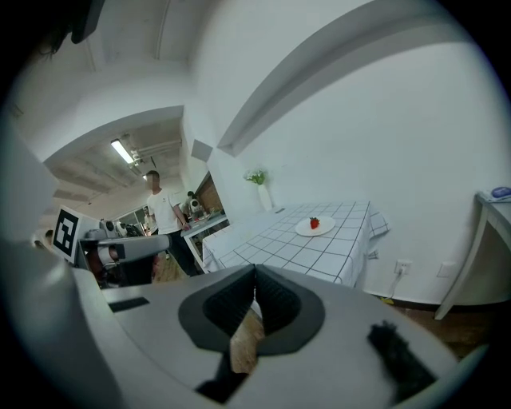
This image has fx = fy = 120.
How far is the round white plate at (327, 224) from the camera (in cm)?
44.1
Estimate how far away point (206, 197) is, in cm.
241.0
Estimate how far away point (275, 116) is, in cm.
61.6
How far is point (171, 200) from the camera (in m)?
1.306
